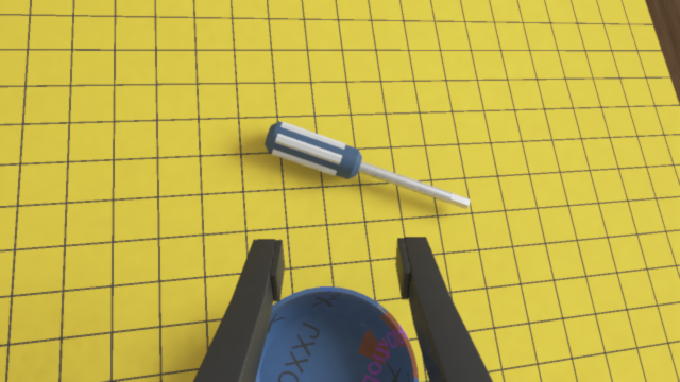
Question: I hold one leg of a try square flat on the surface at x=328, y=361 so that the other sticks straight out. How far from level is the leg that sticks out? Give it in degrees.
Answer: 90

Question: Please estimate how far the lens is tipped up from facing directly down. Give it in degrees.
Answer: 19

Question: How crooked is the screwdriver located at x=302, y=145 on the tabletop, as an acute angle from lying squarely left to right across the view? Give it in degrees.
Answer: 17

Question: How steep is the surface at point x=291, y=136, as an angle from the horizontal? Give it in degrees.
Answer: 7

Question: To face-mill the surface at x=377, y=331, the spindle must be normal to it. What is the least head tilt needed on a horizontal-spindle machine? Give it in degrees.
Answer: 33

